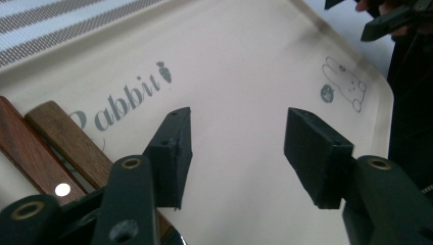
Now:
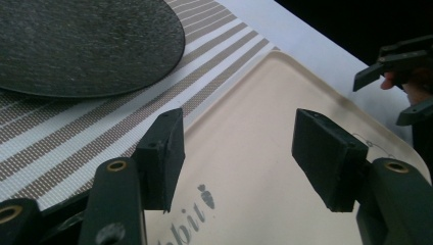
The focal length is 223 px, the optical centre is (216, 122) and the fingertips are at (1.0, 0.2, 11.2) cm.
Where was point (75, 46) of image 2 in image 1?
out of view
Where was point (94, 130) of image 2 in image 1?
out of view
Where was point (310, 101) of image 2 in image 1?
[286, 22]
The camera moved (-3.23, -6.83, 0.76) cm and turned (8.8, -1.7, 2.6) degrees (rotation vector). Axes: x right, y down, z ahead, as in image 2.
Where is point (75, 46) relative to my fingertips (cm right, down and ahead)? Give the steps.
Match in image 1: out of view, so can't triangulate
Depth by eye ~ 19.8 cm
Right of the camera ~ -12.7 cm
Down from the camera ~ -6.9 cm
From the fingertips = (right, down, depth) - fingertips = (-12.7, -6.9, 19.8) - (1.0, 0.2, 11.2) = (-13.7, -7.1, 8.6) cm
Between the fingers? no
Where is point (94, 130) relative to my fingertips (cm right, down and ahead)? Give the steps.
Match in image 1: out of view, so can't triangulate
Depth by eye ~ 17.2 cm
Right of the camera = (x - centre x) * depth / focal length = (94 - 216) * 17.2 / 223 = -9.4 cm
Down from the camera = (y - centre y) * depth / focal length = (130 - 122) * 17.2 / 223 = 0.6 cm
From the fingertips = (right, down, depth) - fingertips = (-9.4, 0.6, 17.2) - (1.0, 0.2, 11.2) = (-10.4, 0.4, 6.0) cm
Between the fingers? no
